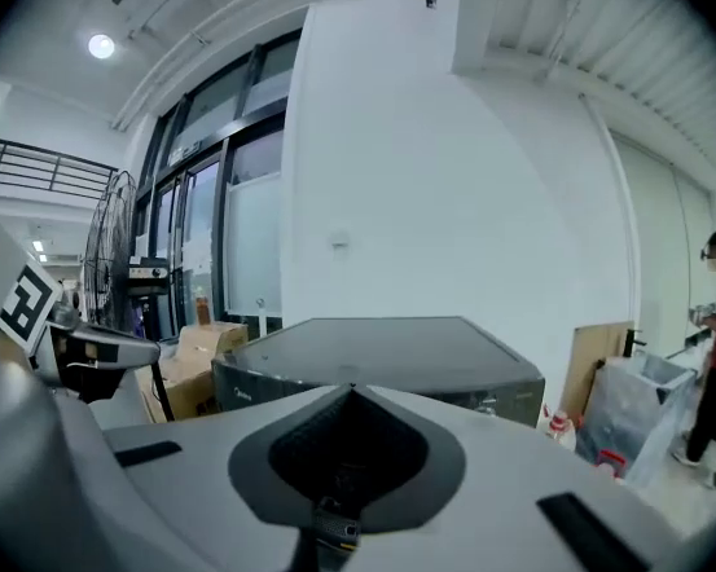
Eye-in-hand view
**Question:** Of the spot at pixel (381, 184) and the spot at pixel (207, 290), which lies nearer to the camera?
**Answer:** It looks like the spot at pixel (381, 184) is nearer.

**Question:** At what distance from the camera does the spot at pixel (297, 317) appear? No need to be exact.
**Answer:** 111 centimetres from the camera.

**Question:** Estimate the camera's range to the spot at pixel (251, 254). No need to be exact.
**Answer:** That's 162 centimetres.

**Question:** Could you check if the spot at pixel (490, 188) is closer to the camera than 200 centimetres? Yes or no?
**Answer:** Yes.

**Question:** I want the one farther from the camera, the spot at pixel (358, 118) or the spot at pixel (250, 166).
**Answer:** It would be the spot at pixel (250, 166).

**Question:** What is the true 3D distance from the spot at pixel (358, 118) to the spot at pixel (250, 166)? No need to be exact.
**Answer:** Roughly 125 centimetres in a straight line.

**Question:** Not the pixel distance, the real one: how far is the spot at pixel (490, 188) from the spot at pixel (381, 184)? No need to be exact.
**Answer:** 58 centimetres

